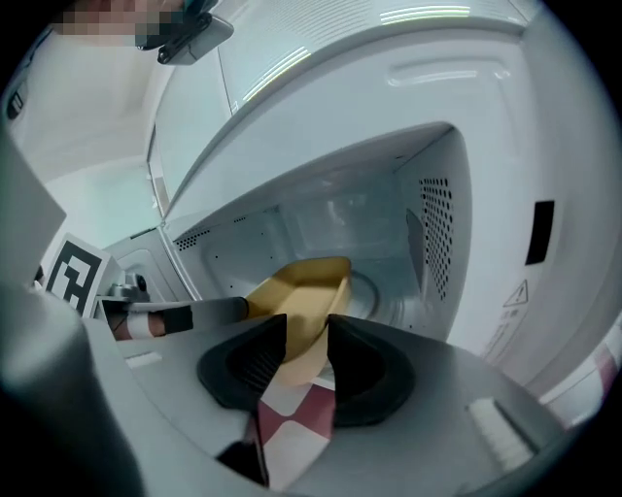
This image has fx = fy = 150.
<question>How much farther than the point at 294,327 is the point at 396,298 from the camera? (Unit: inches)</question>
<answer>1.9</answer>
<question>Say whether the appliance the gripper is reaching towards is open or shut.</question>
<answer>It is open.</answer>
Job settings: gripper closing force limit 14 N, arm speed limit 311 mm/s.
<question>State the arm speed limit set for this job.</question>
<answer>The arm speed limit is 311 mm/s.</answer>
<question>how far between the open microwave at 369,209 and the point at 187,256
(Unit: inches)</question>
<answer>13.4</answer>
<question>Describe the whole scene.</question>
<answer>A wide, fisheye view looks past a gripper with black fingertips into a white appliance that looks like a microwave. A yellow container is at the opening, close to the fingertips. Part of a black-and-white square marker shows on the left, and a red-and-white patterned surface is visible below.</answer>
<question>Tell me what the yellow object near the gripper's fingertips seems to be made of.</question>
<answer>It seems to be made of plastic.</answer>
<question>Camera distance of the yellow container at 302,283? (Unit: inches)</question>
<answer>7.8</answer>
